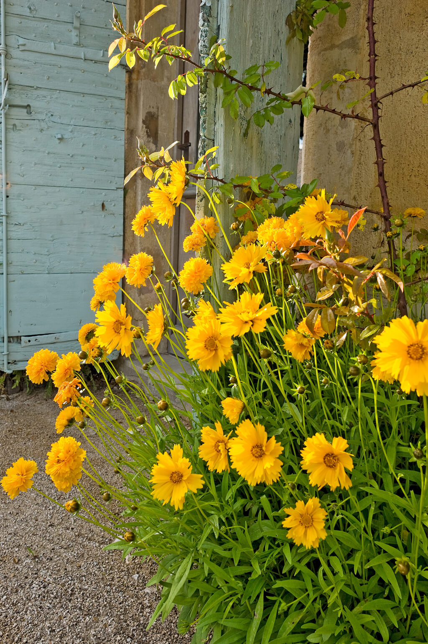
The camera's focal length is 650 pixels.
**Question:** What's the z-distance of the yellow flower located at [174, 478] from the camera, in inches? Format: JSON
**Answer:** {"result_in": 21.4}

**Question:** Straight-line distance, the yellow flower located at [174, 478] to the point at [424, 35], in inches? Format: JSON
**Answer:** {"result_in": 24.5}

**Question:** The point at [173, 479] is how far from the point at [116, 325], in inches? Format: JSON
**Answer:** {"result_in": 5.8}

**Question:** What depth does the camera see the point at [426, 120] at, in inches? Format: JSON
**Answer:** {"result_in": 32.1}

**Question:** At what distance from the camera does the point at [424, 35] appear, in inches? Format: JSON
**Answer:** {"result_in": 31.7}

**Question:** For this image, is the point at [116, 325] less than 10 inches away from the camera? Format: JSON
**Answer:** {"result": false}

**Question:** Camera-to-point at [173, 479] range, in inches? Format: JSON
**Answer:** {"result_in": 21.4}

